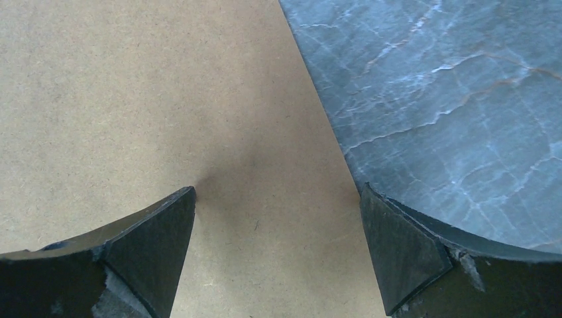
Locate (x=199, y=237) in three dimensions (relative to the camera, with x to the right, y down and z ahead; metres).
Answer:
(-0.047, 0.046, 0.169)

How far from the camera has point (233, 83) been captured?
16.2 centimetres

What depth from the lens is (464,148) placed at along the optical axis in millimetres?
143

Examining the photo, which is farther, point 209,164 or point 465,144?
point 209,164

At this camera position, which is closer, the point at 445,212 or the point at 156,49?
the point at 445,212

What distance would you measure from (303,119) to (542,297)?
0.398 feet

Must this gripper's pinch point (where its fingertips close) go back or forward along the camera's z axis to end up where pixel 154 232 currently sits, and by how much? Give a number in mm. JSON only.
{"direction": "back", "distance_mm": 49}

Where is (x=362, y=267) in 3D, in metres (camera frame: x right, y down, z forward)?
(0.044, 0.058, 0.153)

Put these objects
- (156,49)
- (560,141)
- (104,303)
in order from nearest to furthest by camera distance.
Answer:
(104,303), (560,141), (156,49)

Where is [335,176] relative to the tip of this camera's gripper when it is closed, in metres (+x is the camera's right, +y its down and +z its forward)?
(0.031, -0.008, 0.005)

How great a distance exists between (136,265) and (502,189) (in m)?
0.164

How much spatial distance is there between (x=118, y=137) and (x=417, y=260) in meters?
0.172

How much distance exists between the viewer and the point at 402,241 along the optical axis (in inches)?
3.84

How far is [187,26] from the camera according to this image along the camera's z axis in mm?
165

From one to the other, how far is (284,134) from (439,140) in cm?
8.0

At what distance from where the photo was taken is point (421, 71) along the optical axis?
0.145 meters

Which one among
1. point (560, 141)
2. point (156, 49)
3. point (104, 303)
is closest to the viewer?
point (104, 303)

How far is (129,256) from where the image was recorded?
84mm

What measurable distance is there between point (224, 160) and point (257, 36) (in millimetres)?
72

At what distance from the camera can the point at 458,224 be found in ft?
0.475

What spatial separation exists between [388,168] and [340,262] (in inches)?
2.22

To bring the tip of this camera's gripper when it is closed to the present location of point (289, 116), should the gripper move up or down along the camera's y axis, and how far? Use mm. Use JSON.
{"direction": "up", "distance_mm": 41}

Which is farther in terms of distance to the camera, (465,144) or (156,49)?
(156,49)

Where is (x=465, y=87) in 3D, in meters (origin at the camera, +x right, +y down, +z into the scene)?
(0.093, -0.036, 0.141)

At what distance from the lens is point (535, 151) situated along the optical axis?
0.136 meters

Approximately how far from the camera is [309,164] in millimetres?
157

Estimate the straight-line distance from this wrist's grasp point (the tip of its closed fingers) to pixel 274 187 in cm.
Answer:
1.0
